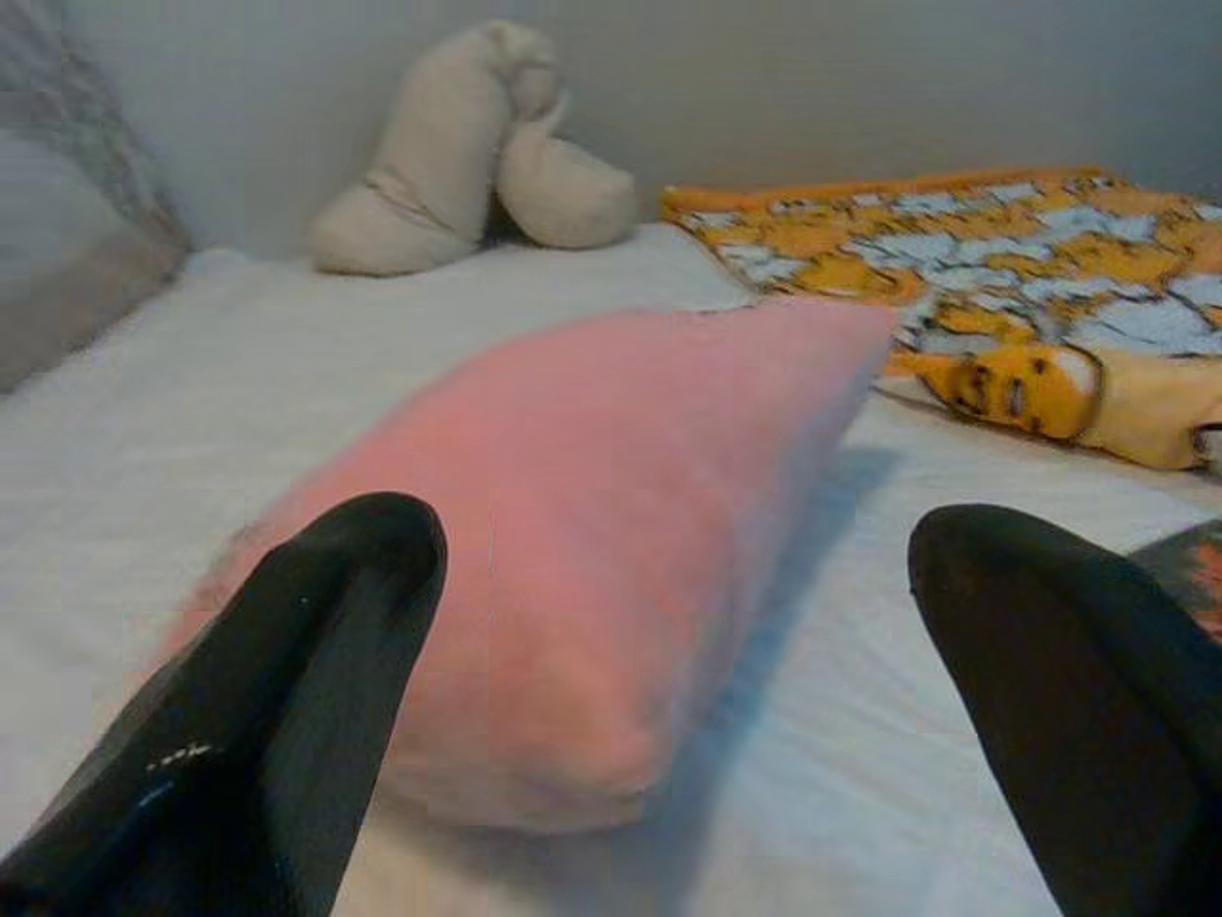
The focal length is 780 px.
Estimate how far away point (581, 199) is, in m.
1.07
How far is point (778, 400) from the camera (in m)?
0.38
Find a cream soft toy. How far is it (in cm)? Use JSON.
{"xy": [478, 115], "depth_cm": 104.3}
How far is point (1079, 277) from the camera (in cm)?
85.9
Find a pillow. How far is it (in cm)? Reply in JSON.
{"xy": [617, 469], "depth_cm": 30.2}
